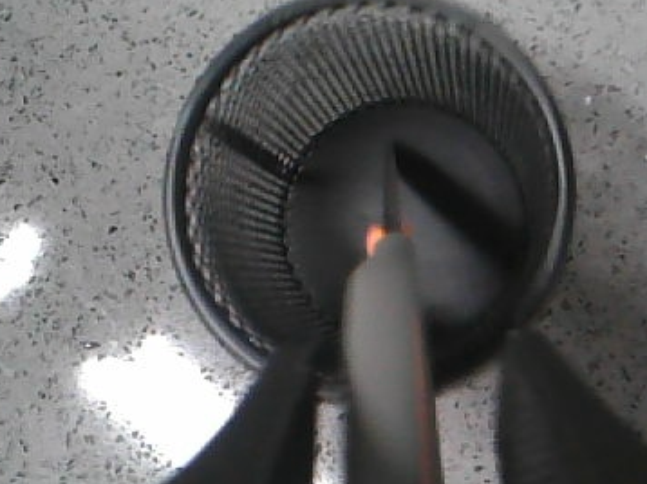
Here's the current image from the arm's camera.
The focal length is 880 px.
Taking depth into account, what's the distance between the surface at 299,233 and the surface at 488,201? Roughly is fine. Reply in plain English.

About 6 cm, straight-line.

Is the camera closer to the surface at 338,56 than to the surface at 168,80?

yes

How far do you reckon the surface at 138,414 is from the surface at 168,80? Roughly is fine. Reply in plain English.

roughly 11 cm

